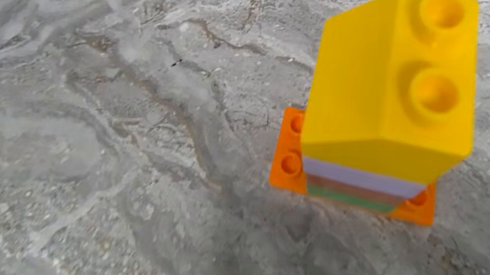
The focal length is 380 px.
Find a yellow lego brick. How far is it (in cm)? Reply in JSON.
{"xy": [394, 78], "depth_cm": 8.6}
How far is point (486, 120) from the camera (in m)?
0.166
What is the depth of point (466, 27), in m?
0.087
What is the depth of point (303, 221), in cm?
15.9
